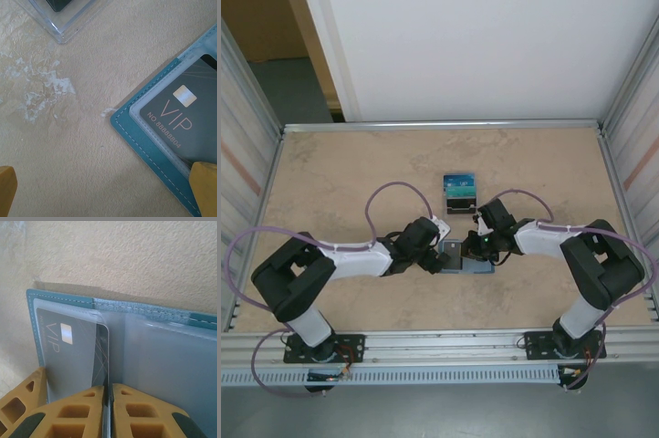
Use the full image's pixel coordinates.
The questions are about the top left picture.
depth from camera for the holder @ [131, 126]
[metres] Roughly is fine.
Answer:
0.11 m
Estimate the sideways and vertical offset of the holder @ [131, 126] from the gripper's line of sight. [metres] Roughly is fine.
Answer:
0.02 m to the right and 0.01 m up
